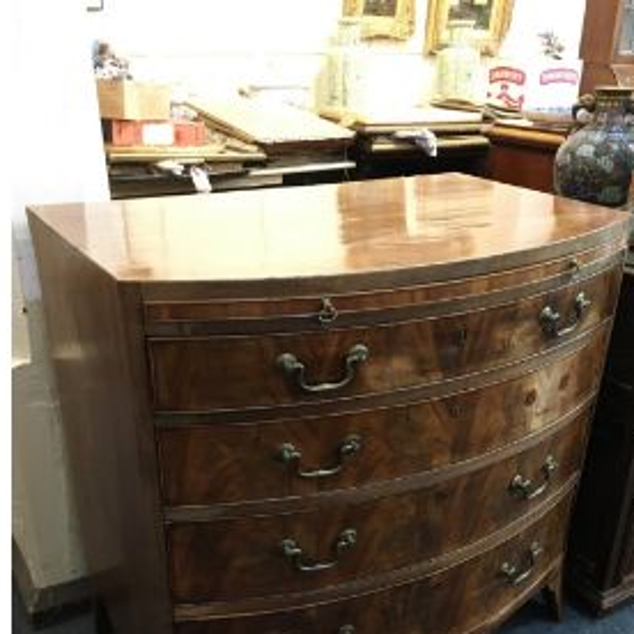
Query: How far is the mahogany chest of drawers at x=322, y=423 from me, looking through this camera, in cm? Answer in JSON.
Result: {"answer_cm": 174}
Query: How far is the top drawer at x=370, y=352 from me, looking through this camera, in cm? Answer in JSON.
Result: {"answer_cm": 171}
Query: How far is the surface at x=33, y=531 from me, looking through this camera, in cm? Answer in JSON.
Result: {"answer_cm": 240}
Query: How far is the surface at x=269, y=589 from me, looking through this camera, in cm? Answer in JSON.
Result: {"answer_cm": 187}
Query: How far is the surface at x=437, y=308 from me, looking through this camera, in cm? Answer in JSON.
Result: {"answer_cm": 173}
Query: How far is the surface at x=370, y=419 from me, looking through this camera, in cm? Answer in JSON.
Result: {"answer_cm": 177}
